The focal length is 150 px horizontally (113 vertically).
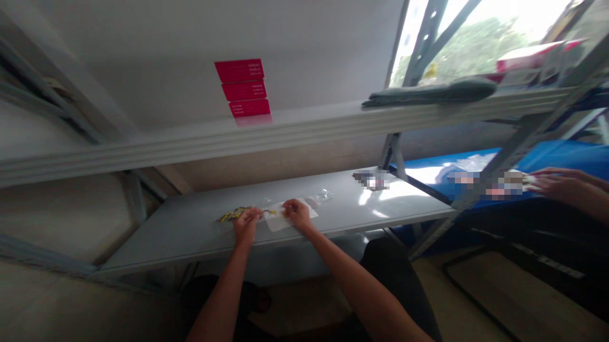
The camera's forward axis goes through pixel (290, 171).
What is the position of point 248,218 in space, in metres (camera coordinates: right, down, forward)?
(-0.139, 0.207, 0.504)

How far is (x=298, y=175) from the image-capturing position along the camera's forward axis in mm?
998

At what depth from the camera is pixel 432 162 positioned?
2.487 ft

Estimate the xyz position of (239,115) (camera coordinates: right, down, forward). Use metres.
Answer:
(-0.143, -0.212, 0.425)

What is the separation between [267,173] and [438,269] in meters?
1.157

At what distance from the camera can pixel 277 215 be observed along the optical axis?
1.778 feet

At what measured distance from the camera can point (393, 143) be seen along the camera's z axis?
704 mm

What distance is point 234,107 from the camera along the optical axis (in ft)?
1.356

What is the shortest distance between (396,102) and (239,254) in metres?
0.543

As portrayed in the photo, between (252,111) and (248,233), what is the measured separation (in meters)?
0.456

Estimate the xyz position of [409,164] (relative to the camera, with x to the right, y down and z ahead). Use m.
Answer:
(0.587, -0.052, 0.749)

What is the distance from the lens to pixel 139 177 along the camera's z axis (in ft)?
2.202

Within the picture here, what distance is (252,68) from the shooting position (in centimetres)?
35.8

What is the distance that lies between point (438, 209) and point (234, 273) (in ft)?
2.153

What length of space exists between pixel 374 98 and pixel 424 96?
7.4cm

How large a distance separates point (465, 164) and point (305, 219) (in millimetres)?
870

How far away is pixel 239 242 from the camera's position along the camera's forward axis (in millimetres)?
407

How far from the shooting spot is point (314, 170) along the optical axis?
3.302 feet
